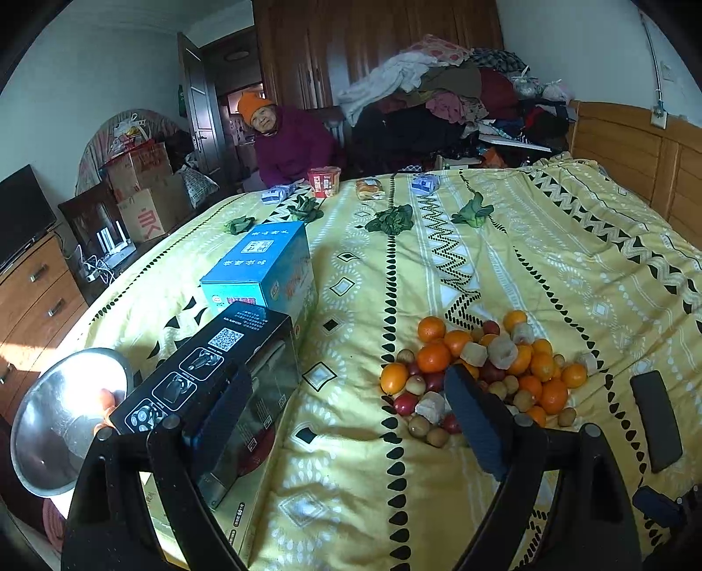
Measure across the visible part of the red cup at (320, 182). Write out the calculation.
True span ≈ 11.0 cm
Endpoints: (309, 182), (339, 182)
Span in pixels = 339 − 309 = 30 px
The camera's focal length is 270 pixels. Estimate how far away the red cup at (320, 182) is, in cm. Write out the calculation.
Distance = focal length × true span / span in pixels = 270 × 11.0 / 30 = 99.0 cm
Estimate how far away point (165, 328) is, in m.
0.41
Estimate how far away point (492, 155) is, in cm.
115.1
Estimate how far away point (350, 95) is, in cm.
123.2
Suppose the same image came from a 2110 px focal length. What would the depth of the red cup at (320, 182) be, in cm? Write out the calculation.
Distance = focal length × true span / span in pixels = 2110 × 11.0 / 30 = 773.7 cm
